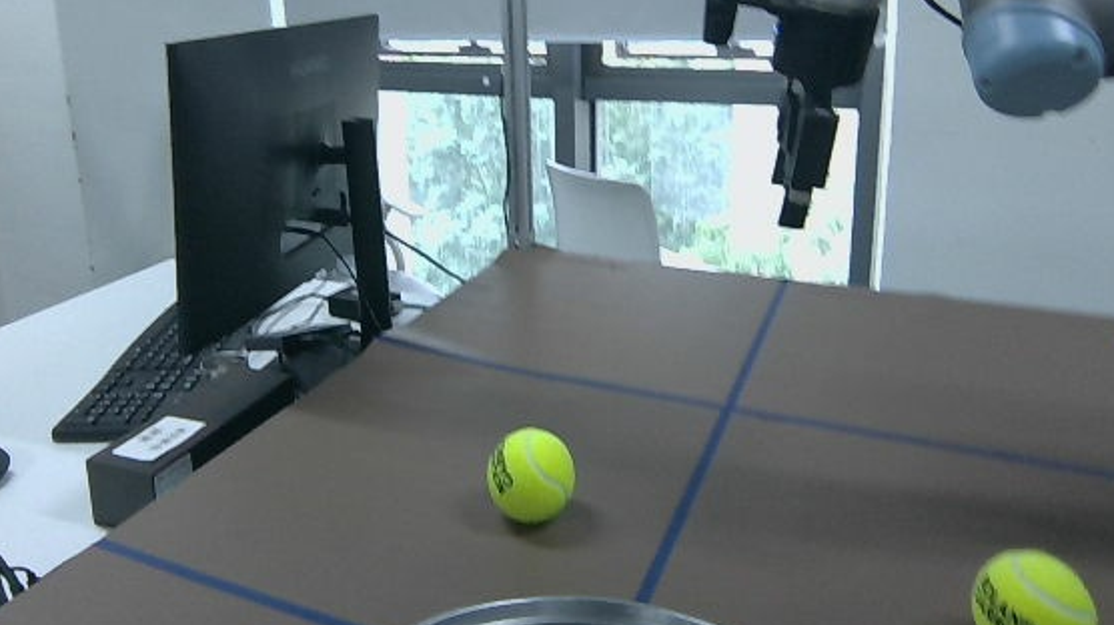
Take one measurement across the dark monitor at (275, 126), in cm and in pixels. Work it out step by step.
Physical size ≈ 31.1 cm
Edge pixels: (271, 28), (282, 294)
Apparent size = sqrt((282 - 271)^2 + (294 - 28)^2) = 266 px
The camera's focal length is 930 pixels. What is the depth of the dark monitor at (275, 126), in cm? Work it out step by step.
Depth = focal length * physical size / apparent size = 930 * 31.1 / 266 = 108.7 cm
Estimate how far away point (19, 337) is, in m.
1.317
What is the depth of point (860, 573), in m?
0.654
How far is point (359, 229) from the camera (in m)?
1.144
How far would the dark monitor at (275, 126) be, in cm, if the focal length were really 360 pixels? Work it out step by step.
Depth = focal length * physical size / apparent size = 360 * 31.1 / 266 = 42.1 cm
